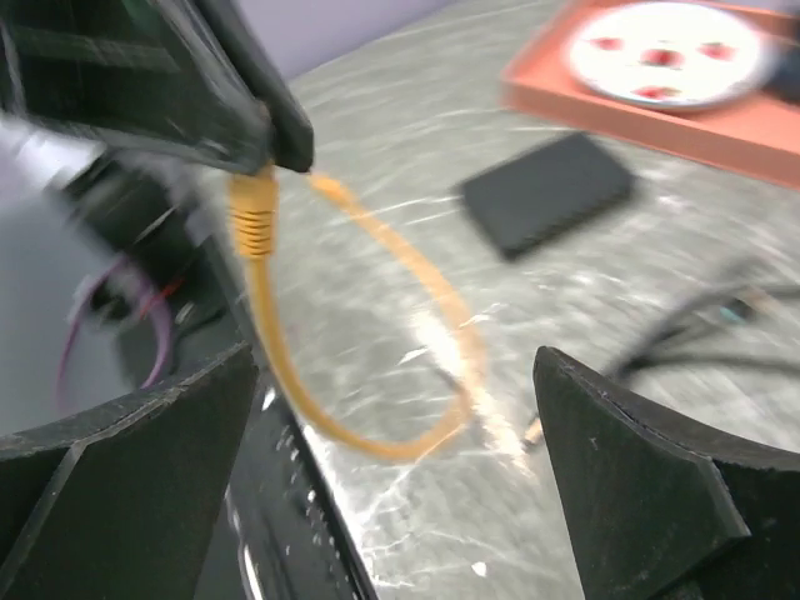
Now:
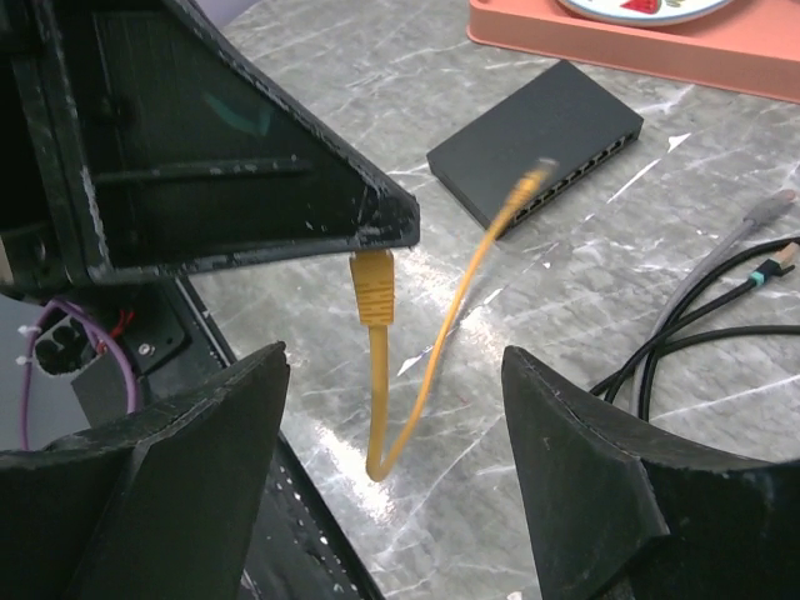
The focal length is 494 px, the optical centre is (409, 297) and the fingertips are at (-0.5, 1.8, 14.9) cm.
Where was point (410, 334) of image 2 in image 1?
[417, 331]
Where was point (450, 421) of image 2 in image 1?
[442, 406]
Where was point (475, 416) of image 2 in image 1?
[465, 405]
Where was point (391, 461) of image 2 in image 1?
[382, 435]
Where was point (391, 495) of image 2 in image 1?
[380, 464]
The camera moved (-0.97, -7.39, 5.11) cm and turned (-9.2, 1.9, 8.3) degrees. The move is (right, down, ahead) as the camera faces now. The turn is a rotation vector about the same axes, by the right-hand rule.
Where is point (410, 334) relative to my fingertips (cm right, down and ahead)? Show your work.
Match in image 1: (417, 331)
Lens distortion: small
Without the rotation = (417, 331) rotated by (9.2, -1.9, -8.3) degrees = (400, 251)
Parallax in y = 251 − 334 = -83 px
Pixels from centre = 251 − 297 = -46 px
Depth = (focal length × move down − pixels from centre × move ahead) ÷ parallax = (494 × (-7.39) − (-46) × 5.11) ÷ (-83) = (-3650.66 − (-235.06)) ÷ (-83) = -3415.6 ÷ (-83) = 41.2 cm
Right of the camera = (x − centre x) × depth ÷ focal length = (410 − 409) × 41.2 ÷ 494 = 0.1 cm
Down from the camera = (y − centre y) × depth ÷ focal length = (334 − 297) × 41.2 ÷ 494 = 3.1 cm
Offset = (right, down, depth) − fingertips = (0.1, 3.1, 41.2) − (-0.5, 1.8, 14.9) = (0.6, 1.3, 26.3) cm
Between the fingers? no
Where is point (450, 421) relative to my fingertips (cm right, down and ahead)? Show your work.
Match in image 1: (442, 406)
Lens distortion: small
Without the rotation = (442, 406) rotated by (9.2, -1.9, -8.3) degrees = (434, 321)
Parallax in y = 321 − 421 = -100 px
Pixels from centre = 321 − 297 = 24 px
Depth = (focal length × move down − pixels from centre × move ahead) ÷ parallax = (494 × (-7.39) − 24 × 5.11) ÷ (-100) = (-3650.66 − 122.64) ÷ (-100) = -3773.3 ÷ (-100) = 37.7 cm
Right of the camera = (x − centre x) × depth ÷ focal length = (450 − 409) × 37.7 ÷ 494 = 3.1 cm
Down from the camera = (y − centre y) × depth ÷ focal length = (421 − 297) × 37.7 ÷ 494 = 9.5 cm
Offset = (right, down, depth) − fingertips = (3.1, 9.5, 37.7) − (-0.5, 1.8, 14.9) = (3.6, 7.7, 22.8) cm
Between the fingers? no
